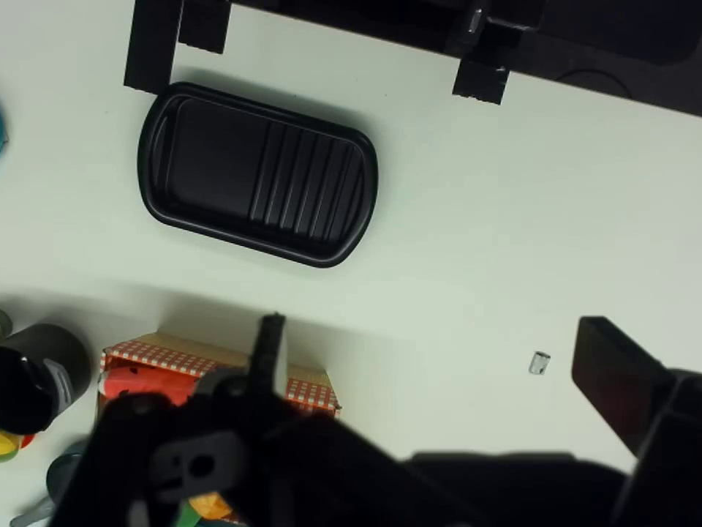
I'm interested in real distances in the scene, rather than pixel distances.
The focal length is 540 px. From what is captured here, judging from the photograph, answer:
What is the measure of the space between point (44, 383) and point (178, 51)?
1.447ft

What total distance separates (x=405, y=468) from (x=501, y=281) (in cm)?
54.7

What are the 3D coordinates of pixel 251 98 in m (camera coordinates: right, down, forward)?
(-0.107, -0.176, 0.567)

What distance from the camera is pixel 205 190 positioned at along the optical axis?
1.947ft

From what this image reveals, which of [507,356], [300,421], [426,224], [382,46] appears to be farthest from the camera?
[507,356]

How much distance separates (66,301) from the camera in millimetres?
646

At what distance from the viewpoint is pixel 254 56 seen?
0.553 meters

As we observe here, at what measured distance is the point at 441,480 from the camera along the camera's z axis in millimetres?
89

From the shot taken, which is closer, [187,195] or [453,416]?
[187,195]

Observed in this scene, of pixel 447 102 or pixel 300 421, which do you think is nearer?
pixel 300 421

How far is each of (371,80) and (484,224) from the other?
0.195 m

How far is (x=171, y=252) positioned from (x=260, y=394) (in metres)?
0.543

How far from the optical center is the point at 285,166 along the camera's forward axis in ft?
1.905

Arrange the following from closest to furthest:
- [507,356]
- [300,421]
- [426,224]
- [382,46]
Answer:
[300,421] → [382,46] → [426,224] → [507,356]

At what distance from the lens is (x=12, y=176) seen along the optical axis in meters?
0.602

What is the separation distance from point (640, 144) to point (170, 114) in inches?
19.23

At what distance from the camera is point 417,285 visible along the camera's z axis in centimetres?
61.5

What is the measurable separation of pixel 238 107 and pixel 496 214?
0.978 feet

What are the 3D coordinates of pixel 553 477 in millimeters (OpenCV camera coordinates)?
(34, 36, 93)

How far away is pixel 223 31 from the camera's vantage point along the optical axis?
548 millimetres

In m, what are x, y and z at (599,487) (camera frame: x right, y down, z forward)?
(0.041, 0.037, 0.090)

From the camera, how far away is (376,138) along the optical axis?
57.1 cm

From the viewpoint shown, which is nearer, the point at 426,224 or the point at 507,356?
the point at 426,224
